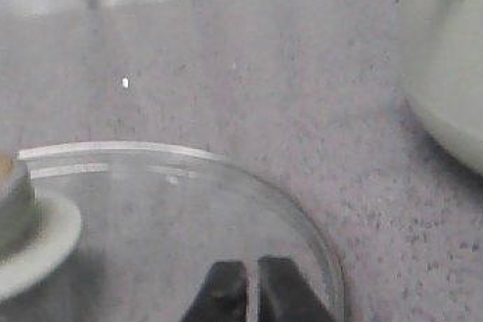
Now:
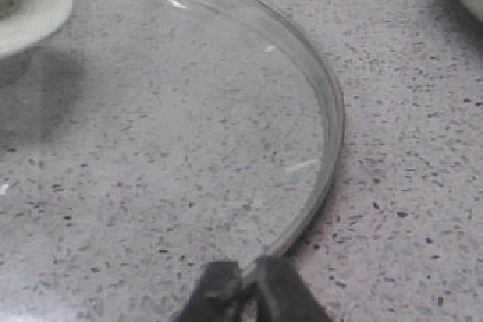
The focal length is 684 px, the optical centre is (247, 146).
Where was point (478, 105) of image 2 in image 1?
[474, 249]
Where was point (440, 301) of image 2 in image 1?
out of view
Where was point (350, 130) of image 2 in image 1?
[354, 294]
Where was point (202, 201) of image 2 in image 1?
out of view
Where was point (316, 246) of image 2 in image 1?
out of view
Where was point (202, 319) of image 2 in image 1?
on the gripper
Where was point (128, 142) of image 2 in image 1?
out of view
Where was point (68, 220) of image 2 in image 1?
out of view
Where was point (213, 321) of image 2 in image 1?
on the gripper
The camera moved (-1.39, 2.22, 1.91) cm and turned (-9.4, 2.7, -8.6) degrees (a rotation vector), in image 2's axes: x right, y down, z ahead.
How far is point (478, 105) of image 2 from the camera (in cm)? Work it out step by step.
Same point in image 1: (474, 249)
Lens distortion: small
With the camera's turn undone = (474, 249) rotated by (9.4, -2.7, 8.6) degrees = (427, 165)
Shift in y = 165 - 105 = 60 px
Pixels from centre = 165 - 146 = 19 px
Depth = (focal length * move down - pixels from centre * move ahead) / shift = (684 * 2.22 - 19 * 1.91) / 60 = (1518.48 - 36.29) / 60 = 1482.19 / 60 = 24.7 cm
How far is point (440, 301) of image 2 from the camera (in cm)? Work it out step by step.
Same point in image 1: out of view, so can't triangulate
Depth ≈ 17.6 cm
